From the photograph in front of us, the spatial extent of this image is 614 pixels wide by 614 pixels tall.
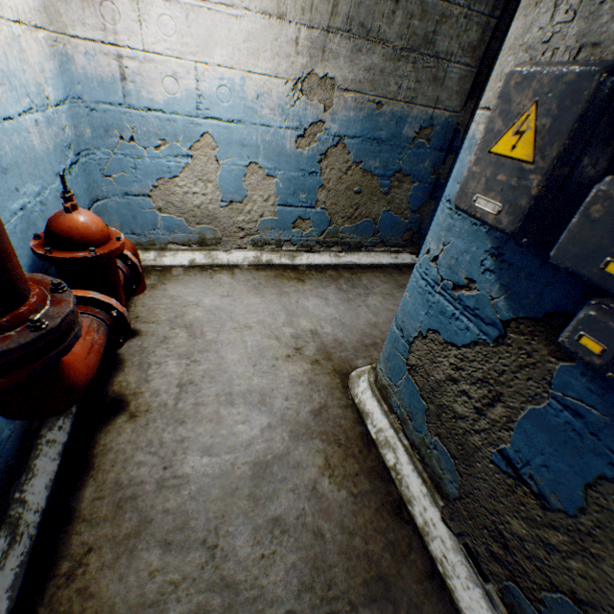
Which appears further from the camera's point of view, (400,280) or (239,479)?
(400,280)

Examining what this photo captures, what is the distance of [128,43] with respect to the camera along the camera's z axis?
2018 millimetres

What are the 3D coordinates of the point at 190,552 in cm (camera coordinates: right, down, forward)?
(-47, 98, 123)

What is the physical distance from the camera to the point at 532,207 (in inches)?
30.9

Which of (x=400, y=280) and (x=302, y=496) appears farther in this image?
(x=400, y=280)

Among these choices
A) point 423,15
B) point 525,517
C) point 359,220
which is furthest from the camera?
point 359,220

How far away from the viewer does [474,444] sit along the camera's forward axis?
1.19m

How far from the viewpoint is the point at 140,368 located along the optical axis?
6.27 feet

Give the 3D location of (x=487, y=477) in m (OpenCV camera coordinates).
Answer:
(0.67, 0.63, 1.14)

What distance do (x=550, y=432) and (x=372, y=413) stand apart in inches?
38.3

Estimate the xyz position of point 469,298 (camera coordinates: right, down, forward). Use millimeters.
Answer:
(623, -31, 1177)

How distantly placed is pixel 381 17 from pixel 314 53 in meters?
0.57

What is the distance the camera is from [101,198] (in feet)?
7.91

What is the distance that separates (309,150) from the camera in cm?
274

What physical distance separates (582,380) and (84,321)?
1828 mm

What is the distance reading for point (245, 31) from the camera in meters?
2.15

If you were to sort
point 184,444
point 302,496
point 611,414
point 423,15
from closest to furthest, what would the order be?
point 611,414 → point 302,496 → point 184,444 → point 423,15

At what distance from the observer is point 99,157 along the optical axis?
229cm

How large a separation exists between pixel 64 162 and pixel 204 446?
186 cm

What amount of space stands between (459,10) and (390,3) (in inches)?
23.8

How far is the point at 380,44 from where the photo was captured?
243 cm

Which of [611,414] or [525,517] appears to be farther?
[525,517]

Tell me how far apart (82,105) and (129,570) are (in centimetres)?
267
